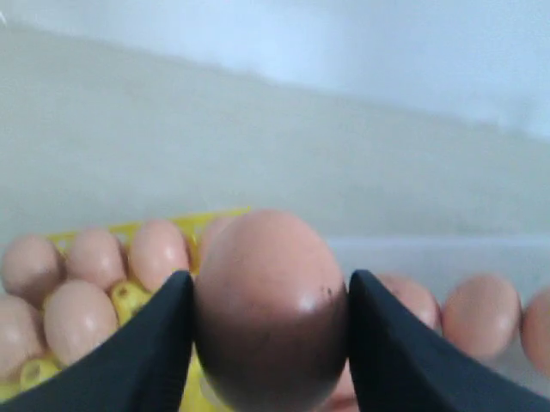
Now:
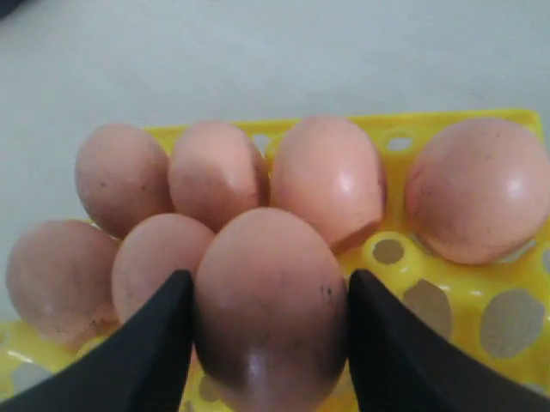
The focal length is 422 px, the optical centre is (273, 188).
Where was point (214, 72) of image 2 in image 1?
[80, 189]
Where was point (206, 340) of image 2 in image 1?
on the gripper
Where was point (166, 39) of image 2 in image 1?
[35, 165]
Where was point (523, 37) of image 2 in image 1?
[268, 166]
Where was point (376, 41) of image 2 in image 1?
[191, 167]
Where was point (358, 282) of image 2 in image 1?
on the gripper
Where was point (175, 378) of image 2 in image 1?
on the gripper
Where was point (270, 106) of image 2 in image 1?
[124, 210]
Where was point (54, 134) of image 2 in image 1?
out of view
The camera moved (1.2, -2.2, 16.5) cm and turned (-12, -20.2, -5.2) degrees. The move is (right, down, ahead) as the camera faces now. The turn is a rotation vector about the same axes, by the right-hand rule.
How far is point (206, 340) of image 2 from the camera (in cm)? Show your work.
Same point in image 1: it moves with the camera, so can't triangulate
Depth by eye ≈ 10.1 cm
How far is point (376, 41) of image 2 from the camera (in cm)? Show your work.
Same point in image 1: (191, 167)
Lens distortion: small
Without the rotation = (191, 167) rotated by (12, 20.2, 5.2) degrees = (348, 75)
Disparity in y = 75 − 41 = 34 px
Pixels from centre = 75 − 188 = -113 px
Depth = (focal length × move down − pixels from centre × move ahead) ÷ disparity = (422 × (-2.2) − (-113) × 16.5) ÷ 34 = (-928.4 − (-1864.5)) ÷ 34 = 936.1 ÷ 34 = 27.5 cm
